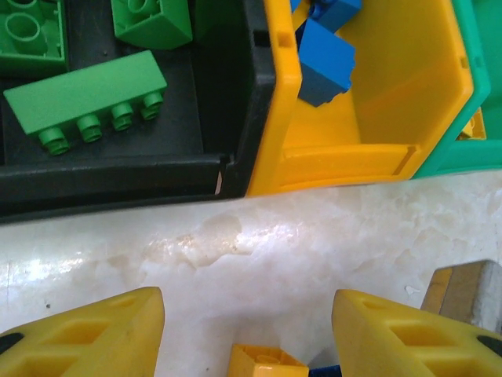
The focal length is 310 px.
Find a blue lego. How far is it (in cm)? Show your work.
Location: (326, 56)
Opposite edges: (325, 28), (328, 101)
Size in pixels = sqrt((328 - 325)^2 + (101 - 28)^2) = 73 px
Real size: about 4.4 cm
Depth = focal length * real size / size in pixels = 310 * 4.4 / 73 = 18.7 cm
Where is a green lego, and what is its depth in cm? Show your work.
Location: (56, 107)
Opposite edges: (21, 125), (166, 84)
Size in pixels = sqrt((166 - 21)^2 + (125 - 84)^2) = 151 px
Real size: about 6.3 cm
Depth = focal length * real size / size in pixels = 310 * 6.3 / 151 = 12.9 cm
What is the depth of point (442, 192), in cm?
26.4
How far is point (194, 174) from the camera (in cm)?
14.1
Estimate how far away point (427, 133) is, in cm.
18.2
